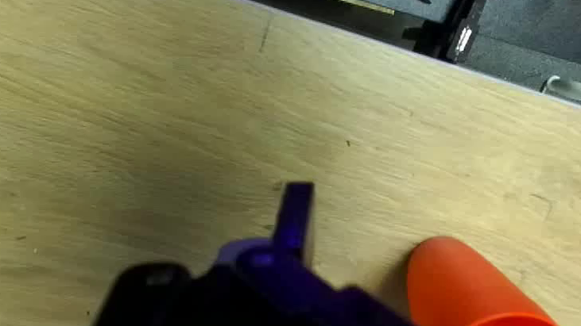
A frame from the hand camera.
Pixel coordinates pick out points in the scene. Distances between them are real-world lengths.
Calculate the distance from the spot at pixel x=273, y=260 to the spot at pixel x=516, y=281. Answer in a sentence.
They're about 38.6 cm apart.
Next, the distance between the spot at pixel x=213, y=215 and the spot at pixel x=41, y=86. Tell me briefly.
14.0 cm or so.
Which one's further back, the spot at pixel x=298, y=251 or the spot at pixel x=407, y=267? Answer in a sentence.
The spot at pixel x=407, y=267 is deeper.
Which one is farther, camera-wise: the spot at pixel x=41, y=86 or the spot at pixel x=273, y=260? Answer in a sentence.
The spot at pixel x=41, y=86 is the more distant one.
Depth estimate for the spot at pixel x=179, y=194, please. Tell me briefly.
Maybe 41.9 cm.
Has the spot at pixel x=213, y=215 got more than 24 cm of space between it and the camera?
yes
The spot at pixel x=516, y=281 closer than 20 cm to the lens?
no
